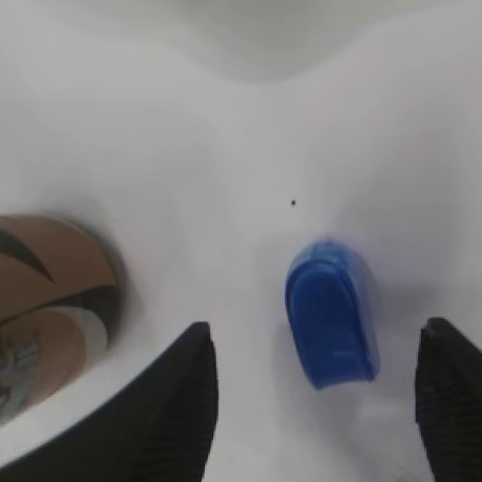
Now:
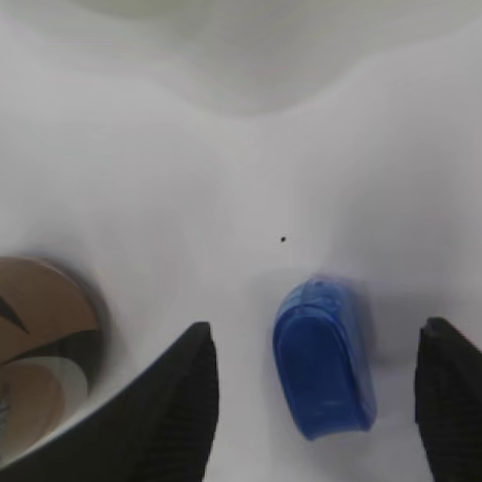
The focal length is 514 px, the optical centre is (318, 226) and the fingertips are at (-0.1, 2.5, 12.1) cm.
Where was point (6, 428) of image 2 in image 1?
[36, 371]
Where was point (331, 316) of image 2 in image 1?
[341, 272]
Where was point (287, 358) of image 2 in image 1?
[299, 310]
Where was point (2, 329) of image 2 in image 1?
[31, 278]
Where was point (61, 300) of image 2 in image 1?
[82, 256]
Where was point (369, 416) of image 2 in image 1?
[373, 367]
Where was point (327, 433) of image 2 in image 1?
[334, 382]
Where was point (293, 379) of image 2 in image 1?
[304, 330]
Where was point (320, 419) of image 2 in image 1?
[329, 369]
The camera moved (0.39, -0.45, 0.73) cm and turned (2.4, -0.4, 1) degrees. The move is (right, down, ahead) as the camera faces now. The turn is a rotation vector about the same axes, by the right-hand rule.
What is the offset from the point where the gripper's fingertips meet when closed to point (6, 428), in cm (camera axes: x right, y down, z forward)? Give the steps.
In image 1: (36, 371)
Lens distortion: small
With the camera's turn undone = (36, 371) rotated by (-2.4, 0.4, -1) degrees = (40, 399)
Disparity in x = 40 - 6 = 34 px
Pixels from centre = 40 - 318 = -278 px
Depth = (focal length * move right - pixels from centre * move ahead) / disparity = (514 * 0.39 - (-278) * 0.73) / 34 = (200.46 - (-202.94)) / 34 = 403.4 / 34 = 11.9 cm
Right of the camera = (x - centre x) * depth / focal length = (6 - 318) * 11.9 / 514 = -7.2 cm
Down from the camera = (y - centre y) * depth / focal length = (428 - 226) * 11.9 / 514 = 4.7 cm
Offset = (right, down, depth) - fingertips = (-7.2, 4.7, 11.9) - (-0.1, 2.5, 12.1) = (-7.1, 2.2, -0.2) cm
Would closing now pinch that exact spot? no
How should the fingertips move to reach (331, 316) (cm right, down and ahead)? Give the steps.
In image 1: (341, 272)
Lens distortion: small
With the camera's turn undone = (341, 272) rotated by (-2.4, 0.4, -1) degrees = (346, 293)
Disparity in y = 293 - 316 = -23 px
Pixels from centre = 293 - 226 = 67 px
Depth = (focal length * move down - pixels from centre * move ahead) / disparity = (514 * (-0.45) - 67 * 0.73) / (-23) = (-231.3 - 48.91) / (-23) = -280.21 / (-23) = 12.2 cm
Right of the camera = (x - centre x) * depth / focal length = (331 - 318) * 12.2 / 514 = 0.3 cm
Down from the camera = (y - centre y) * depth / focal length = (316 - 226) * 12.2 / 514 = 2.1 cm
Offset = (right, down, depth) - fingertips = (0.3, 2.1, 12.2) - (-0.1, 2.5, 12.1) = (0.4, -0.4, 0.1) cm
Would closing now pinch that exact spot? yes
